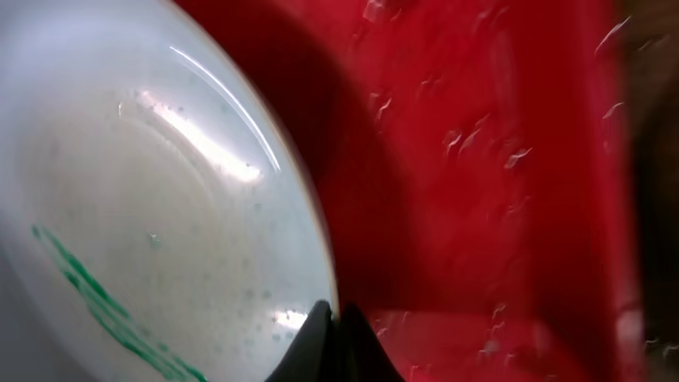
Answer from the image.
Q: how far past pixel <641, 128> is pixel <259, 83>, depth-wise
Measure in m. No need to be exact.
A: 0.02 metres
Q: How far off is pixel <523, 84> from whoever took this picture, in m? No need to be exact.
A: 0.08 metres
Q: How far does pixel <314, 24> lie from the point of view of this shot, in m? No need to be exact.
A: 0.09 metres
